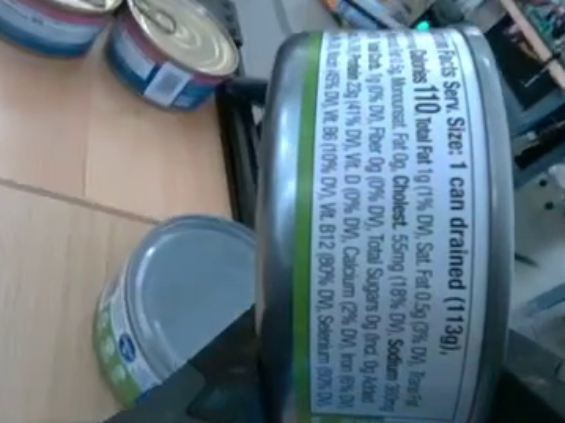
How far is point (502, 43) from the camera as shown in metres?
2.939

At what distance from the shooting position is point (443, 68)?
0.079 meters

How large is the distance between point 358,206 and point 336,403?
30mm

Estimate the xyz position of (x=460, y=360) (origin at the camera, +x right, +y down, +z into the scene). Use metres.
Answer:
(0.025, 0.021, 0.070)

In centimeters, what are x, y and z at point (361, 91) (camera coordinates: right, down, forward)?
(1.2, -1.8, 7.8)

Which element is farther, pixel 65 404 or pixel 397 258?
pixel 65 404

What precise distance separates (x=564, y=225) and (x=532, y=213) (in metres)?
0.421

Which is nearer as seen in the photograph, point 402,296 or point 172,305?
point 402,296

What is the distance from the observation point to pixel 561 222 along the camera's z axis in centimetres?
364.7

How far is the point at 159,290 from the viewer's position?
174 millimetres

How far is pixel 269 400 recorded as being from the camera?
8.1 cm

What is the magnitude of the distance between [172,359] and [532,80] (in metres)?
2.981

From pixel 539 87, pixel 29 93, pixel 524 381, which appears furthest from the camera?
pixel 539 87

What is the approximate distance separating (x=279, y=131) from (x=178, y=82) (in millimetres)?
288

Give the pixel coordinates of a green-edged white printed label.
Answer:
(380, 242)

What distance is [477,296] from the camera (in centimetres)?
6.9

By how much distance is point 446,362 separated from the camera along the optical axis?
0.232 ft

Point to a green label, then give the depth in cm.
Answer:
(175, 320), 17.0 cm

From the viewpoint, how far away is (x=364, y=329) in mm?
71
